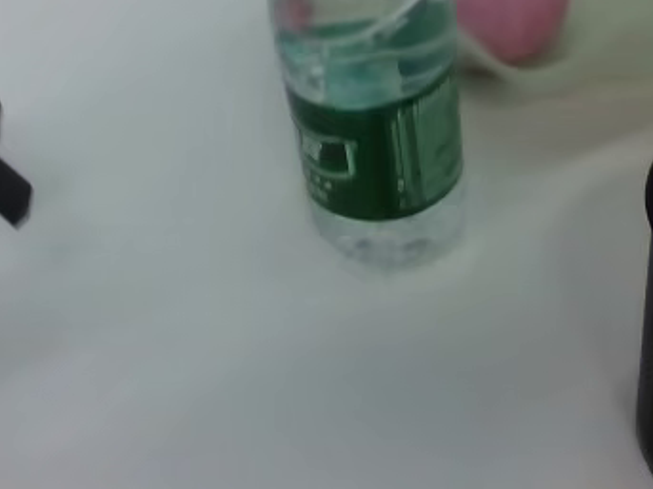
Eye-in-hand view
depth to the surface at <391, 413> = 15.3 inches
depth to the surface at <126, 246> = 18.0 inches
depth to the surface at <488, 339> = 15.9 inches
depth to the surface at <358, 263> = 17.1 inches
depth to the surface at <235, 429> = 15.4 inches
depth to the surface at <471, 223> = 17.3 inches
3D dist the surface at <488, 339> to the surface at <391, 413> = 1.7 inches
